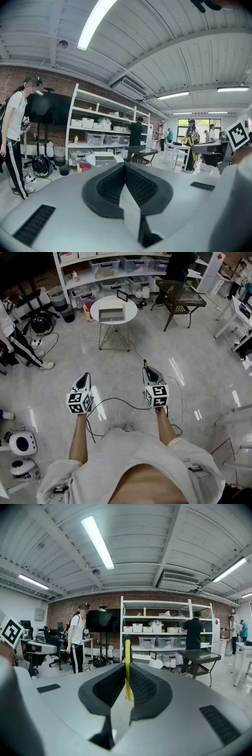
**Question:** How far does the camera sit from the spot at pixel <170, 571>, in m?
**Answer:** 1.65 metres

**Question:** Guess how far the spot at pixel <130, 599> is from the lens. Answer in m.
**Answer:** 2.53 metres

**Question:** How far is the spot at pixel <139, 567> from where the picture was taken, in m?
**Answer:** 1.77 metres

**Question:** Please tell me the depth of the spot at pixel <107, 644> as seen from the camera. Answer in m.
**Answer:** 2.24 metres

